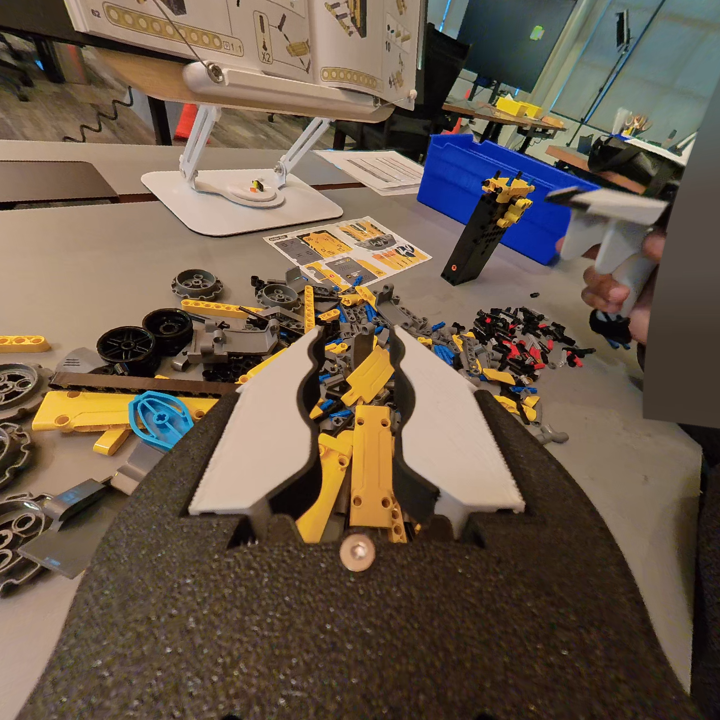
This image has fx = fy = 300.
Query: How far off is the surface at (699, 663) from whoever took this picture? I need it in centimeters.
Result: About 16.5 cm.
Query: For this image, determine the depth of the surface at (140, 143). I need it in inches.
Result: About 84.2 in.
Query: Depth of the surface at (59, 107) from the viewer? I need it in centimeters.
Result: About 222.7 cm.
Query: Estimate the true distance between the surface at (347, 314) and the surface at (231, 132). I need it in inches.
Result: About 137.1 in.
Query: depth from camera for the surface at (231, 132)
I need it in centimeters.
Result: About 281.7 cm.
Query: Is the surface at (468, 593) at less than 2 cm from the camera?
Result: No.
